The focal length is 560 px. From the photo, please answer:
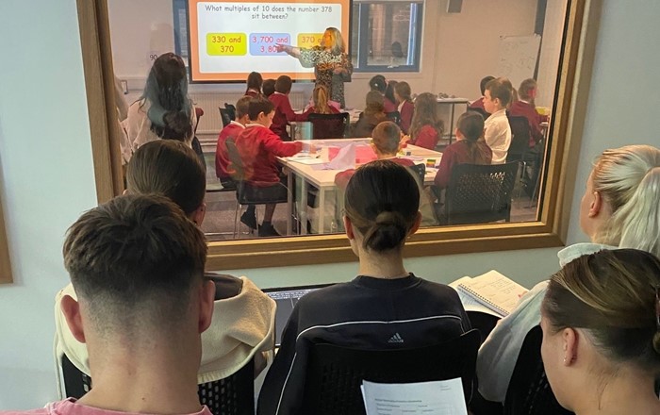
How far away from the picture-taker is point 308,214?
9.34ft

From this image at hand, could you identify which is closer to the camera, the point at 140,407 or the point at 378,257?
the point at 140,407

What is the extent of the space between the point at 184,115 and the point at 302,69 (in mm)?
1493

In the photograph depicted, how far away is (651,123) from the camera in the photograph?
7.77 feet

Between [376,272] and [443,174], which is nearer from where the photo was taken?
[376,272]

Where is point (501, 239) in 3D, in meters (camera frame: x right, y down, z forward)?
(0.74, 0.14, 2.41)

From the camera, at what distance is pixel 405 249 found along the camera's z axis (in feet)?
7.52

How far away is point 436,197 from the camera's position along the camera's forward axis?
280cm

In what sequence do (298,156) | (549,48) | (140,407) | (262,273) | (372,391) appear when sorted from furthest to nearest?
(298,156)
(549,48)
(262,273)
(372,391)
(140,407)

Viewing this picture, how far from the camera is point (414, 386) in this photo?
1117 mm

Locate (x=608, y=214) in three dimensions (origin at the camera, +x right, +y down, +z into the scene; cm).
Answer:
(72, 2, 144)

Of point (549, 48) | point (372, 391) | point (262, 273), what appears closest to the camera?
point (372, 391)

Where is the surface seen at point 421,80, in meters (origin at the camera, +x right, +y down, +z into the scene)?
(0.81, -1.11, 4.87)

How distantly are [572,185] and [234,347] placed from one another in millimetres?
1797

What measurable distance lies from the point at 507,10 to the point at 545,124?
1.85 m

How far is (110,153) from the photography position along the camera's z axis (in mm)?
1918

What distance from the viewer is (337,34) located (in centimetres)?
402

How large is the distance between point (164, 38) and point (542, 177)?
2.33m

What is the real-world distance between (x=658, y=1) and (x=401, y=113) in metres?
1.75

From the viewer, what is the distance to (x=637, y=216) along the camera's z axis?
1338 mm

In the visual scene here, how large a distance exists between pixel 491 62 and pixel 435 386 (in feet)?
13.3

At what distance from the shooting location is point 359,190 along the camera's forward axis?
1304mm

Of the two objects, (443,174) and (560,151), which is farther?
(443,174)
